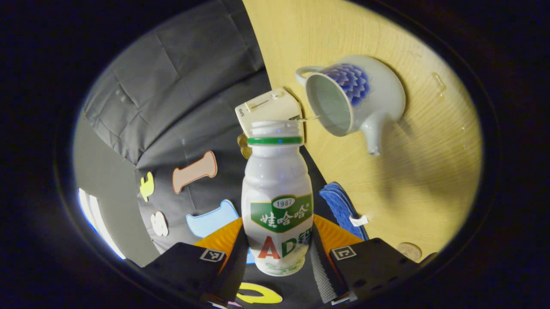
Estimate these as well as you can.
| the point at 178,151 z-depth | 664 millimeters |
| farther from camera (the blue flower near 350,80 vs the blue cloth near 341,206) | the blue cloth |
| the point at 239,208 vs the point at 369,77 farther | the point at 239,208 |
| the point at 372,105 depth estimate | 73 millimeters |
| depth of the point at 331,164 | 369 millimeters |
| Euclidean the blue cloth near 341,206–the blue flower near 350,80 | 390 millimeters |
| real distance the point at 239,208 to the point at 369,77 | 605 millimeters |
